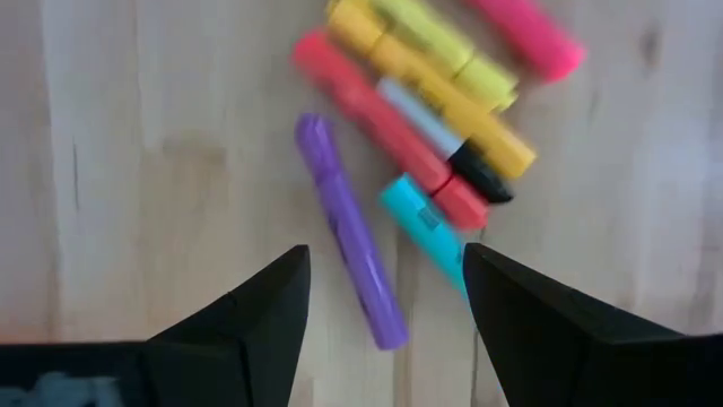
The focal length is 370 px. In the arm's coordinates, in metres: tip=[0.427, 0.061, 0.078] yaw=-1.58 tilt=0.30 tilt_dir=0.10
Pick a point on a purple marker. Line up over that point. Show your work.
Purple marker: at (351, 226)
Going straight down, the gripper lands at: (385, 228)
Offset right in the picture ≈ -0.017 m
Offset up in the picture ≈ 0.002 m
Picture right, in the arm's axes = (cos(yaw), sin(yaw)) = (cos(-1.58), sin(-1.58)) = (-0.009, -1.000)
Picture up, in the arm's axes = (-sin(yaw), cos(yaw)) = (1.000, -0.009)
Move = offset right × picture right + offset up × picture up = -0.017 × (-0.009, -1.000) + 0.002 × (1.000, -0.009) = (0.002, 0.017) m
New position = tip + move = (0.427, 0.061) + (0.002, 0.017) = (0.429, 0.078) m
Length of the move = √(0.002² + 0.017²) = 0.017 m
Lined up already (within 0.02 m)? 0.017 < 0.02, so yes
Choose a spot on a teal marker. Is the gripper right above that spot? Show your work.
Teal marker: at (424, 231)
Going straight down, the gripper lands at: (385, 228)
Offset right in the picture ≈ 0.018 m
Offset up in the picture ≈ 0.000 m
Picture right, in the arm's axes = (cos(yaw), sin(yaw)) = (cos(-1.58), sin(-1.58)) = (-0.009, -1.000)
Picture up, in the arm's axes = (-sin(yaw), cos(yaw)) = (1.000, -0.009)
Move = offset right × picture right + offset up × picture up = 0.018 × (-0.009, -1.000) + 0.000 × (1.000, -0.009) = (0.000, -0.018) m
New position = tip + move = (0.427, 0.061) + (0.000, -0.018) = (0.427, 0.043) m
Length of the move = √(0.000² + (-0.018)²) = 0.018 m
Lined up (within 0.02 m)? 0.018 < 0.02, so yes
